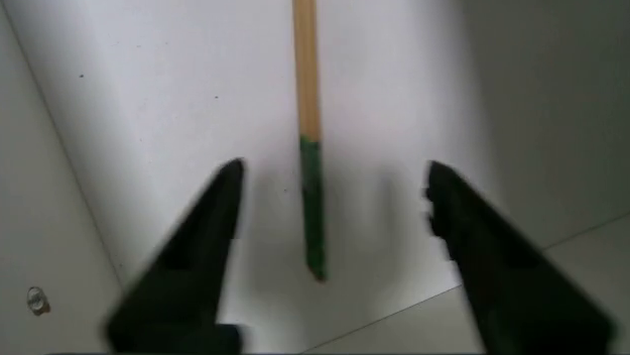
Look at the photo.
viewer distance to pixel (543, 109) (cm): 20.7
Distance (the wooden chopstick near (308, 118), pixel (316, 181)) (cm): 3.5
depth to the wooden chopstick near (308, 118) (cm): 18.2
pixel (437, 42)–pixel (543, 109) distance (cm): 8.3
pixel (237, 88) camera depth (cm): 17.6
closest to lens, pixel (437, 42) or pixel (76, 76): pixel (76, 76)
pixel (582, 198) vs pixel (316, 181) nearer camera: pixel (316, 181)
